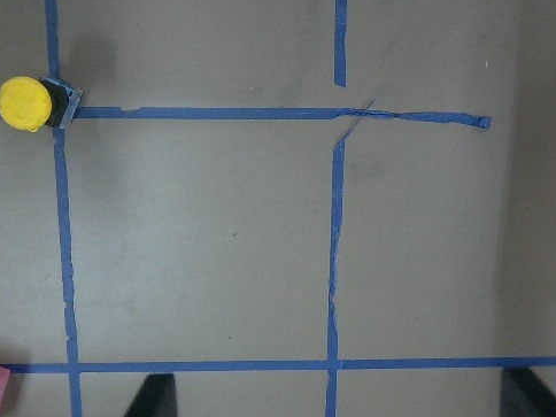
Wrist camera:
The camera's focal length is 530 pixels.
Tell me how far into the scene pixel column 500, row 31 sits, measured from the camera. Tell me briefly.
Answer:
The distance from the camera to pixel column 500, row 31 is 0.447 m.
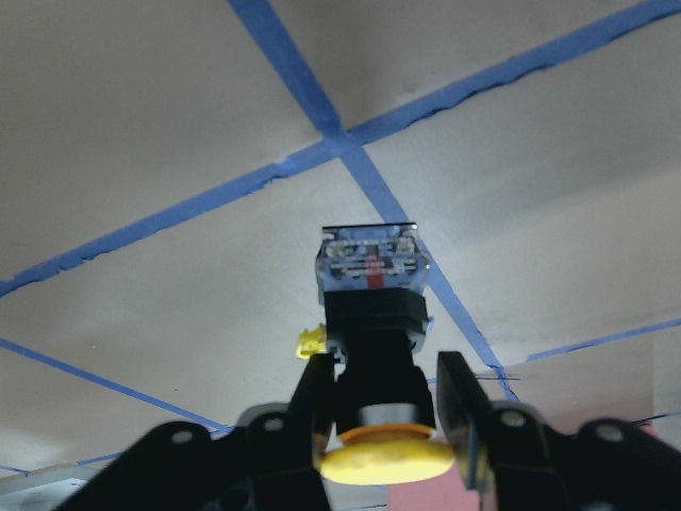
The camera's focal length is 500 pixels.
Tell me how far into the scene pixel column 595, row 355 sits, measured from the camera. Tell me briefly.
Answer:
The distance from the camera to pixel column 595, row 355 is 0.355 m.
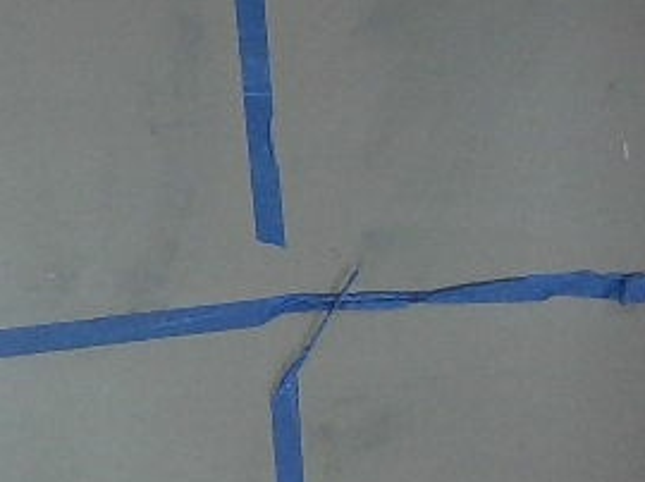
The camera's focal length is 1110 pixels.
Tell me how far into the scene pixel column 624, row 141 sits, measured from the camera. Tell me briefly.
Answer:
The distance from the camera to pixel column 624, row 141 is 0.402 m.
